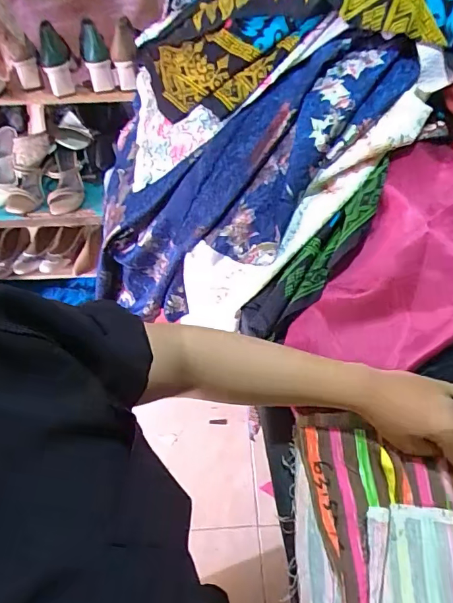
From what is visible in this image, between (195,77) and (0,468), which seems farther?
(195,77)

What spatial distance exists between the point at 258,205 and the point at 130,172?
0.318m

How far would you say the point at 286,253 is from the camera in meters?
0.568

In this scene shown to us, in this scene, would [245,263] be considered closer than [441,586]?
No

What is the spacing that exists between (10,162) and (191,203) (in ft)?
2.534

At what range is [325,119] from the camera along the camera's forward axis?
552mm

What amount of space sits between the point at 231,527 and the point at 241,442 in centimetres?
24.2

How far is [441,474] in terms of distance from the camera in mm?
439

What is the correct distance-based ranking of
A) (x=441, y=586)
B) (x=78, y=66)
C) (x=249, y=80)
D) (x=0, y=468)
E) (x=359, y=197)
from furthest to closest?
1. (x=78, y=66)
2. (x=249, y=80)
3. (x=359, y=197)
4. (x=441, y=586)
5. (x=0, y=468)

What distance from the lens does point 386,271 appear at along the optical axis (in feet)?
1.732

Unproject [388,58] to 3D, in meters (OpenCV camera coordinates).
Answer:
(0.202, -0.304, 0.556)

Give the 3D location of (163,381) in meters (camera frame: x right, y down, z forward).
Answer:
(-0.062, 0.078, 0.437)

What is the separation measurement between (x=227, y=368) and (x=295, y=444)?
115 millimetres

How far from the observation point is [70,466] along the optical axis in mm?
256

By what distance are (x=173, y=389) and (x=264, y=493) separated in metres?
0.978

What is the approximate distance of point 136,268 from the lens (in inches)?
31.83

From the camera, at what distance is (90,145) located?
4.094 ft

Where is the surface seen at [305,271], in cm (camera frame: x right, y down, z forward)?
(10.0, -3.8, 56.1)

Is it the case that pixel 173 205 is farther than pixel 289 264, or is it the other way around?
pixel 173 205

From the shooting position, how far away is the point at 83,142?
124.9 cm

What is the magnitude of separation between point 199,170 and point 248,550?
3.395ft

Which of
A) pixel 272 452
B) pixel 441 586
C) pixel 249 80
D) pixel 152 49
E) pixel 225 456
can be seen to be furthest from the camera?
pixel 225 456

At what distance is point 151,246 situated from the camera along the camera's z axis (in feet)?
2.486
